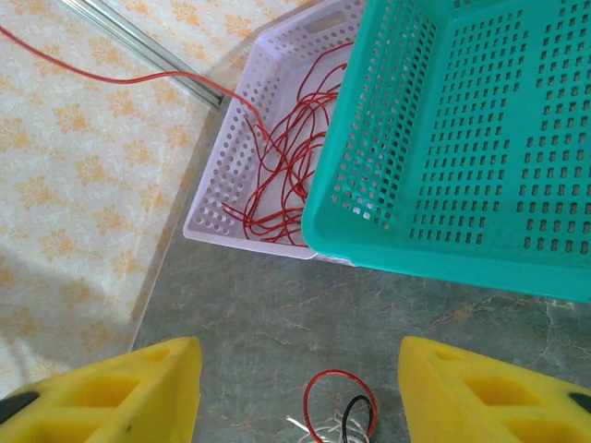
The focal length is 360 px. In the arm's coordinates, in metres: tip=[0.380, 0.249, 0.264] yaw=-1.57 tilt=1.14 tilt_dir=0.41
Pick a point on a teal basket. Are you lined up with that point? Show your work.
Teal basket: at (452, 177)
Where the gripper would land if lowered vertically: (525, 400)
Error right in the picture: about -0.006 m
Error up in the picture: about 0.192 m
Picture right, in the arm's axes = (cos(yaw), sin(yaw)) = (cos(-1.57), sin(-1.57)) = (0.001, -1.000)
Picture up, in the arm's axes = (-sin(yaw), cos(yaw)) = (1.000, 0.001)
Move = error right * picture right + error up * picture up = -0.006 * (0.001, -1.000) + 0.192 * (1.000, 0.001) = (0.192, 0.006) m
Goal = tip + move = (0.380, 0.249) + (0.192, 0.006) = (0.572, 0.255) m
Distance to move = sqrt(0.192^2 + 0.006^2) = 0.192 m
Lined up (within 0.02 m)? 0.192 >= 0.02, so no
